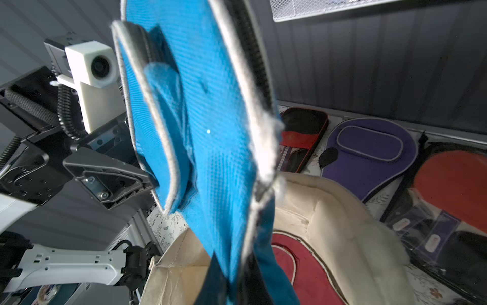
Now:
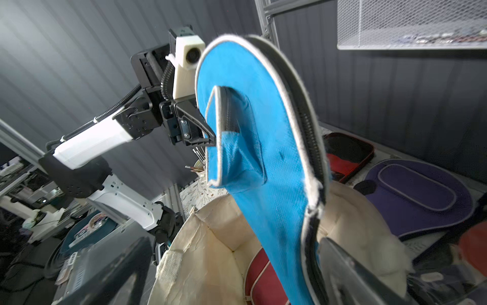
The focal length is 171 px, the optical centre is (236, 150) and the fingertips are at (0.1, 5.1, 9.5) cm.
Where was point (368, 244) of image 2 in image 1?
[355, 236]
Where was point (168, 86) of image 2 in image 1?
[73, 119]
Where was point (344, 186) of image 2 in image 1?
[317, 175]
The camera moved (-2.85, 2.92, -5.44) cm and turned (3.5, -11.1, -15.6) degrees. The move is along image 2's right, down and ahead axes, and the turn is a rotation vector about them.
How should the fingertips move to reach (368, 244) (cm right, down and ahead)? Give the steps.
Same point in image 1: (355, 236)
Lens distortion: small
Without the rotation = (355, 236) rotated by (-3.5, 11.1, 15.6) degrees = (382, 306)
Parallax in y = 306 - 244 = 62 px
Pixels from centre = 306 - 150 = 156 px
Depth = (focal length * move down - pixels from centre * move ahead) / parallax = (171 * 2.92 - 156 * (-5.44)) / 62 = (499.32 - (-848.64)) / 62 = 1347.96 / 62 = 21.7 cm
Right of the camera ~ 16.8 cm
Down from the camera ~ 11.2 cm
From the fingertips = (right, down, depth) - fingertips = (16.8, 11.2, 21.7) - (0.1, 5.1, 9.5) = (16.7, 6.1, 12.2) cm
Between the fingers? no
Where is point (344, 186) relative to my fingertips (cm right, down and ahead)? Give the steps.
Same point in image 1: (317, 175)
Lens distortion: small
Without the rotation = (317, 175) rotated by (-3.5, 11.1, 15.6) degrees = (350, 218)
Parallax in y = 218 - 186 = 32 px
Pixels from centre = 218 - 150 = 68 px
Depth = (focal length * move down - pixels from centre * move ahead) / parallax = (171 * 2.92 - 68 * (-5.44)) / 32 = (499.32 - (-369.92)) / 32 = 869.24 / 32 = 27.2 cm
Right of the camera ~ 17.2 cm
Down from the camera ~ 5.4 cm
From the fingertips = (right, down, depth) - fingertips = (17.2, 5.4, 27.2) - (0.1, 5.1, 9.5) = (17.1, 0.3, 17.7) cm
Between the fingers? no
